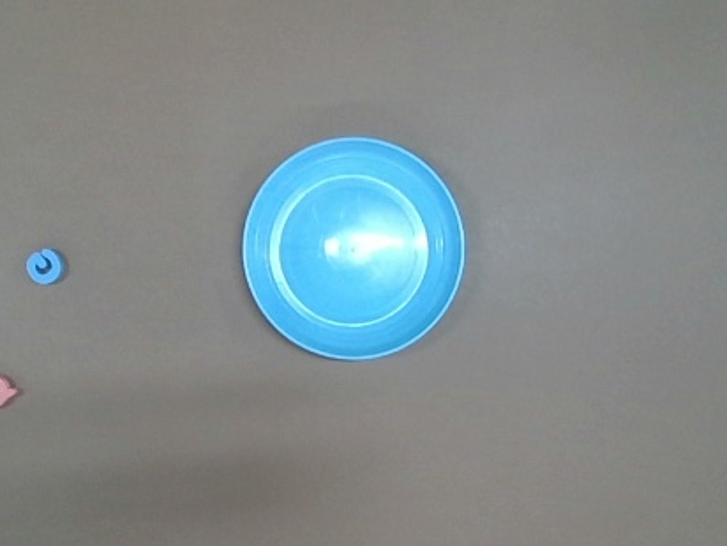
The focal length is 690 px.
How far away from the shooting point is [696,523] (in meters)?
0.639

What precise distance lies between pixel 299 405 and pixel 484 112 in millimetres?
323

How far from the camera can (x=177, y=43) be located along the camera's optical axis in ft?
2.108

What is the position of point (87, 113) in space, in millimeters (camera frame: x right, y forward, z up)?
(-258, 636, 148)

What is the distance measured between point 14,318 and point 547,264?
50.2 cm

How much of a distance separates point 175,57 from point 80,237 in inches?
7.48

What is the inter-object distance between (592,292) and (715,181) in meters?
0.155

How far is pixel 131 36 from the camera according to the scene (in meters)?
0.641

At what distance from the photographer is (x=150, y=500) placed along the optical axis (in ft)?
2.038

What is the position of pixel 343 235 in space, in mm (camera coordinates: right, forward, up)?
(-19, 632, 33)

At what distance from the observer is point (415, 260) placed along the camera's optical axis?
63.2cm

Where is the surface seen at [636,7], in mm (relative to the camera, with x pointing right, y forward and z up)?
(253, 660, 245)

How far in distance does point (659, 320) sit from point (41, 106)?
2.005 ft

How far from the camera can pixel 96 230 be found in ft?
2.072

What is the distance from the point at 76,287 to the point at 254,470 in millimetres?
240

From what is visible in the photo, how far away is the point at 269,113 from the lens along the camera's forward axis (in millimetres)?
643

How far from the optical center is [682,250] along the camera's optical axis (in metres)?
0.650

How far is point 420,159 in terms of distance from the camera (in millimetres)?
646
